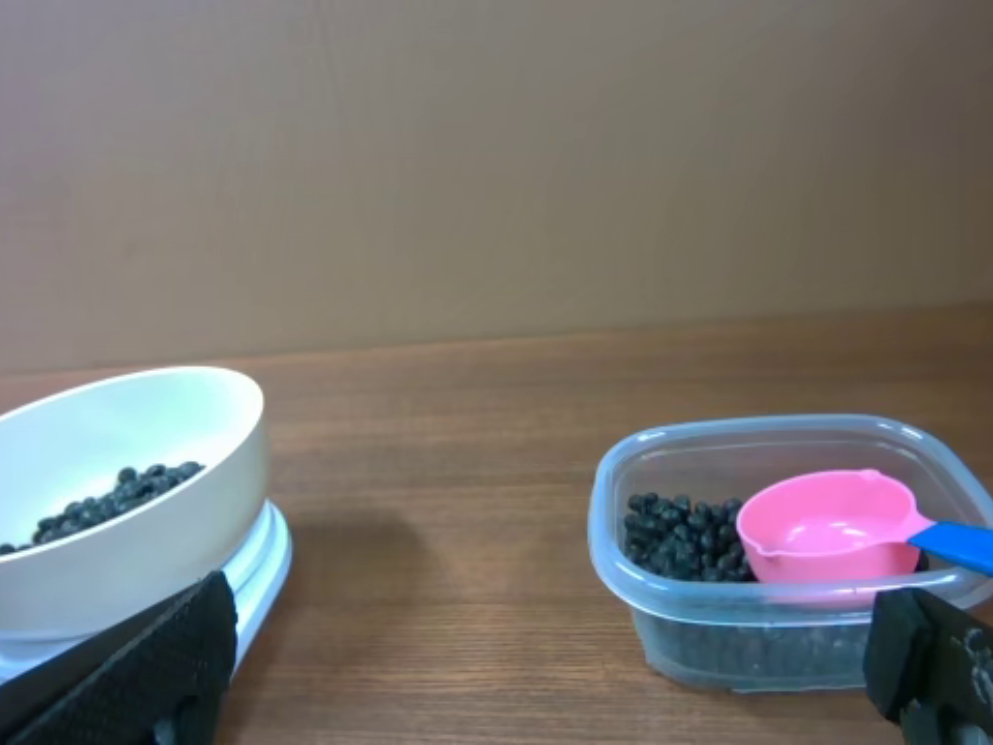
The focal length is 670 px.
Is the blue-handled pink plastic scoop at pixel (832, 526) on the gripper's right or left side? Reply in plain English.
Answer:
Compared with the jaws, the blue-handled pink plastic scoop at pixel (832, 526) is off to the right.
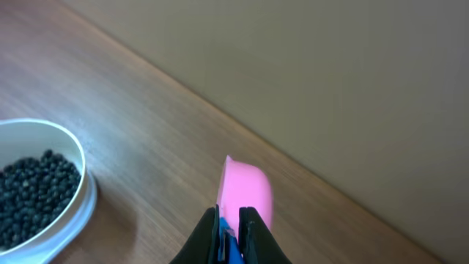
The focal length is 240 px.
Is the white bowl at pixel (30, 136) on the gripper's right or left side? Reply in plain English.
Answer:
Compared with the jaws, the white bowl at pixel (30, 136) is off to the left.
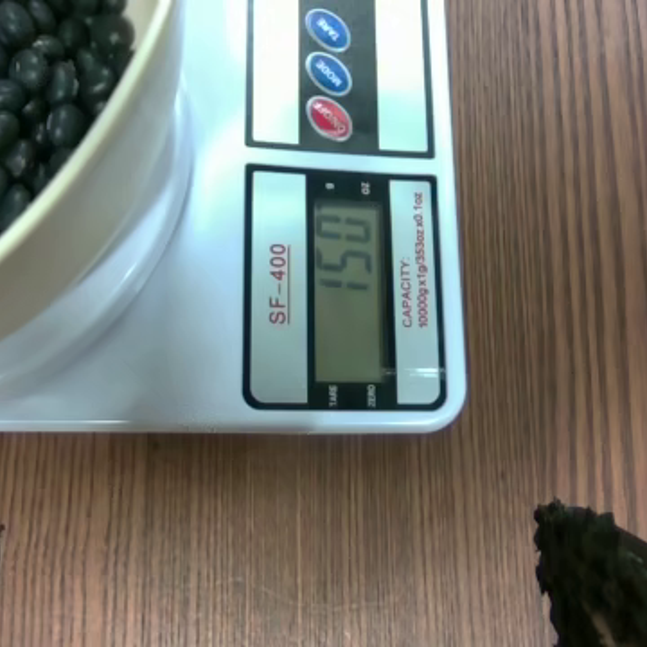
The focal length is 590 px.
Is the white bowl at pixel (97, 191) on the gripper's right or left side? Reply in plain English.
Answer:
Compared with the jaws, the white bowl at pixel (97, 191) is off to the left.
